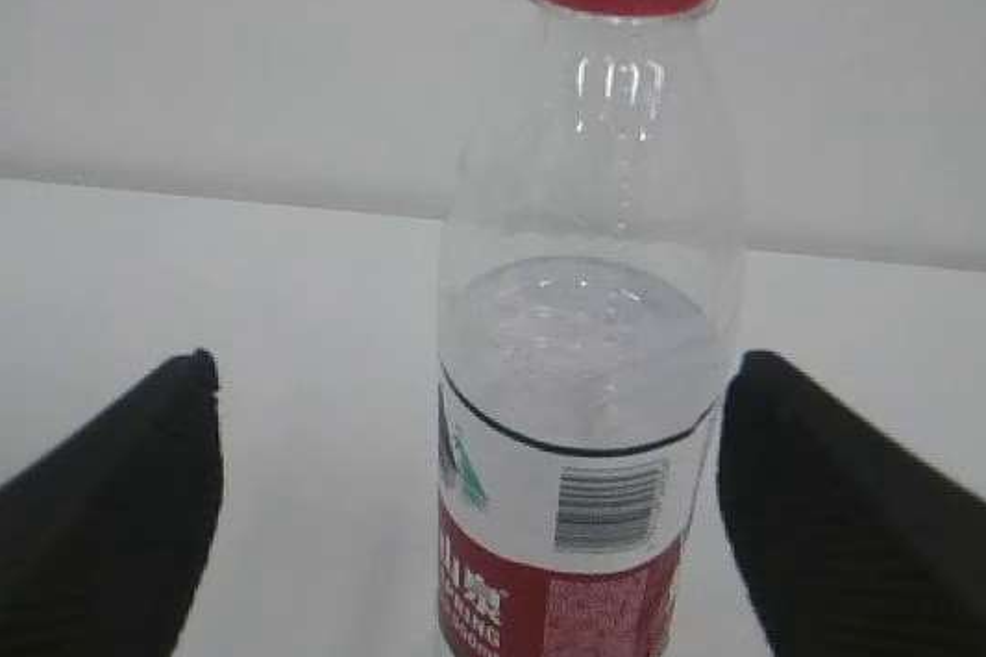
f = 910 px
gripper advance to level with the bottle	4.6 cm
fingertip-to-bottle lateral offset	Right by 2.4 cm
